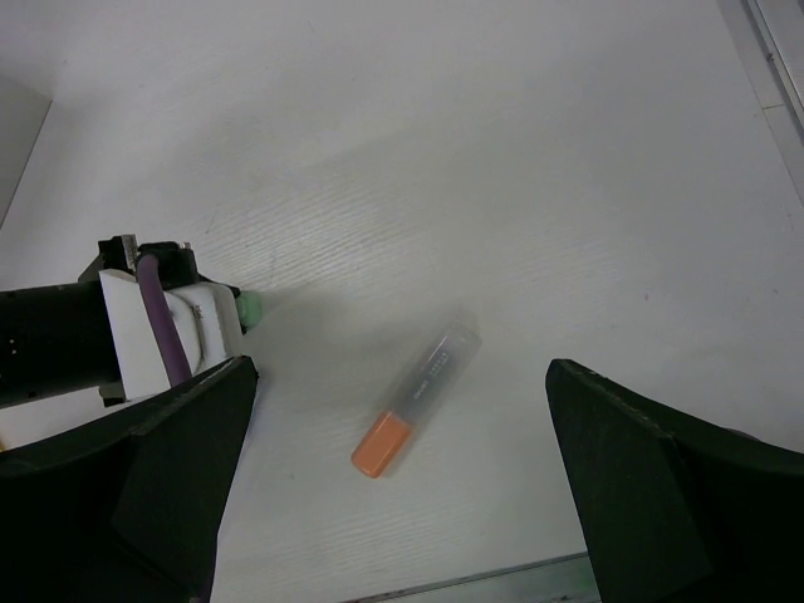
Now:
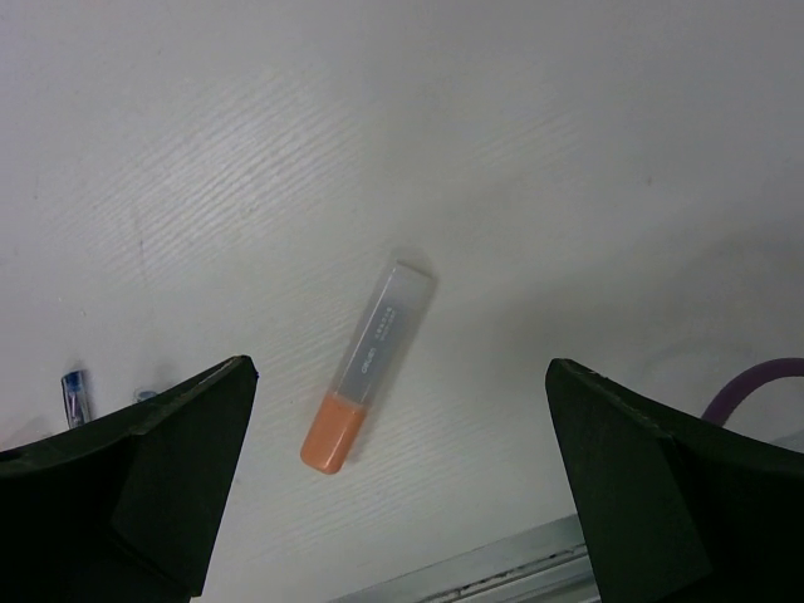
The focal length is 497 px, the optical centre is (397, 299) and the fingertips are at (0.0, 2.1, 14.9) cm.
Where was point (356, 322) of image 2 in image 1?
[417, 359]
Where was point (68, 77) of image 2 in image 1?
[256, 159]
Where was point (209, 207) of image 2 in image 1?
[327, 261]
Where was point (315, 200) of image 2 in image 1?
[405, 269]
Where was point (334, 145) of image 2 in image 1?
[425, 234]
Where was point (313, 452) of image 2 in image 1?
[362, 458]
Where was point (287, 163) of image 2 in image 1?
[390, 241]
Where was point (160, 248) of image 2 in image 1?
[284, 282]
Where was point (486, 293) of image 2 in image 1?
[517, 356]
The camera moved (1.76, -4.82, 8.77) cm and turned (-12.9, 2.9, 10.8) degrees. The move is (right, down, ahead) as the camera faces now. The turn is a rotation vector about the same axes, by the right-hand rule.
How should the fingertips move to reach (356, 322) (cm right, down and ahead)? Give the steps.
In image 1: (417, 359)
Lens distortion: small
Corrected for the turn = (417, 359) rotated by (12.9, -2.9, -10.8) degrees = (392, 245)
Parallax in y = 245 − 322 = -77 px
Pixels from centre = 245 − 299 = -54 px
Depth = (focal length × move down − pixels from centre × move ahead) / parallax = (497 × (-4.82) − (-54) × 8.77) / (-77) = (-2395.54 − (-473.58)) / (-77) = -1921.96 / (-77) = 25.0 cm
Right of the camera = (x − centre x) × depth / focal length = (356 − 397) × 25.0 / 497 = -2.1 cm
Down from the camera = (y − centre y) × depth / focal length = (322 − 299) × 25.0 / 497 = 1.2 cm
From the fingertips = (right, down, depth) − fingertips = (-2.1, 1.2, 25.0) − (0.0, 2.1, 14.9) = (-2.1, -0.9, 10.1) cm
If I closed now, would that point be between the fingertips? no
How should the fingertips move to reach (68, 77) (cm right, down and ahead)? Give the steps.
In image 1: (256, 159)
Lens distortion: small
Corrected for the turn = (256, 159) rotated by (12.9, -2.9, -10.8) degrees = (177, 61)
Parallax in x = 177 − 68 = 109 px
Pixels from centre = 177 − 397 = -220 px
Depth = (focal length × move right − pixels from centre × move ahead) / parallax = (497 × 1.76 − (-220) × 8.77) / 109 = (874.72 − (-1929.4)) / 109 = 2804.12 / 109 = 25.7 cm
Right of the camera ≈ -17.3 cm
Down from the camera ≈ -11.7 cm
From the fingertips = (right, down, depth) − fingertips = (-17.3, -11.7, 25.7) − (0.0, 2.1, 14.9) = (-17.3, -13.8, 10.8) cm
If I closed now, would that point be between the fingertips? no
